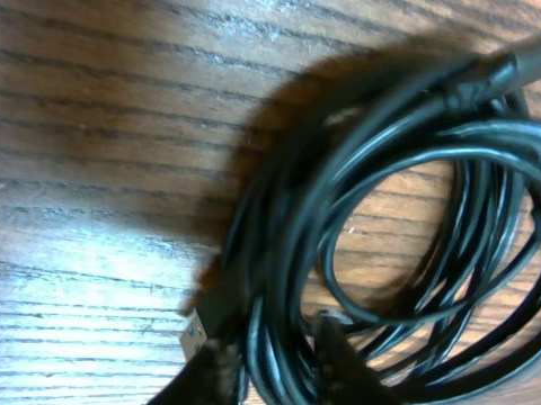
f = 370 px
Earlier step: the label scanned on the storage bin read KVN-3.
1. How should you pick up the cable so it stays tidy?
Grip several loops together, gently
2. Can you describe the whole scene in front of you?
A glossy black cable lies in loops on a brown wood-grain surface. A small metal end pokes out near the lower left of the bundle, and bright light reflects off the surface beside it. Part of the view is blurry, especially near the bottom.
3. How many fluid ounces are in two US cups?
Two US cups hold 16 US fluid ounces.
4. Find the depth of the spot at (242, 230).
103 millimetres.
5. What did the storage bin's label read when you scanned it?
KVN-3
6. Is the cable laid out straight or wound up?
Wound up in loops
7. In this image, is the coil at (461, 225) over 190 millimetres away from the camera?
No.
